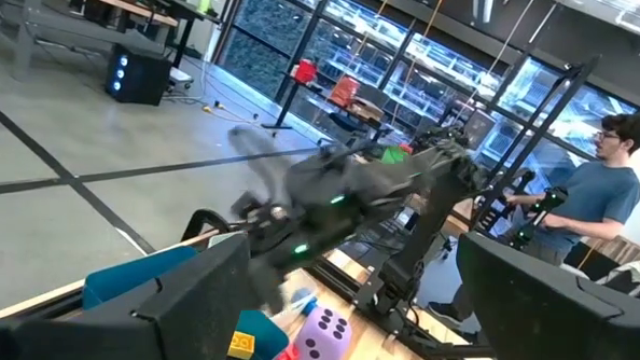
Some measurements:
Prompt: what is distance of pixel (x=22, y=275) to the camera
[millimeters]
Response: Somewhere near 1438 millimeters.

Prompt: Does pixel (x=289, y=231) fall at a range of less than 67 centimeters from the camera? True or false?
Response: True.

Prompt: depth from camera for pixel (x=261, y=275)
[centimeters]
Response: Estimated at 33.9 centimeters.

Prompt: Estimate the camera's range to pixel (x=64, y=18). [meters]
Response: Approximately 2.945 meters.

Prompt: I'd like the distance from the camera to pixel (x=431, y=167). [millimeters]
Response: About 513 millimeters.

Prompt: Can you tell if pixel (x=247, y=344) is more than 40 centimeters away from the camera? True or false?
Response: True.

